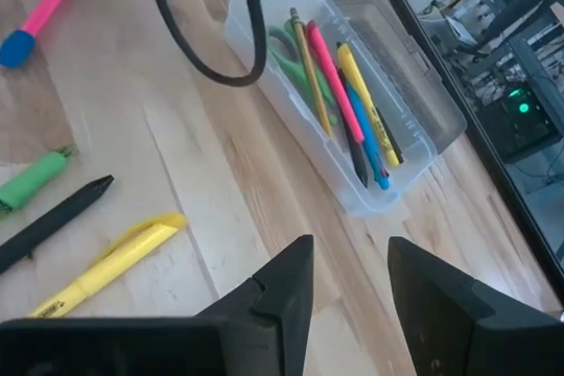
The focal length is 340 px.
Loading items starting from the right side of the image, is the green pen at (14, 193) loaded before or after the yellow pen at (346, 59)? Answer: After
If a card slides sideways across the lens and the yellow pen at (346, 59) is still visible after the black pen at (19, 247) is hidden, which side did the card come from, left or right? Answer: Left
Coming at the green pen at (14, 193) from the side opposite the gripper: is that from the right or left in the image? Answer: Left
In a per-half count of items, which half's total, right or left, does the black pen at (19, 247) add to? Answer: Left
